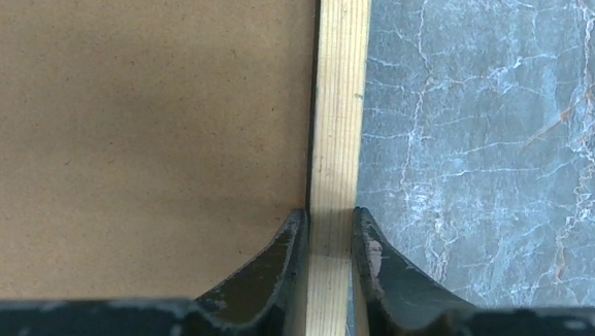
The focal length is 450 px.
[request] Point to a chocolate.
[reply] This photo doesn't show any chocolate.
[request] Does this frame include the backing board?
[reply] yes
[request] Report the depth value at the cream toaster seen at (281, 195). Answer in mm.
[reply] This photo doesn't show any cream toaster.
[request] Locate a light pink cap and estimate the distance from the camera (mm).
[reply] I'd need a view that shows the light pink cap, and this one doesn't.
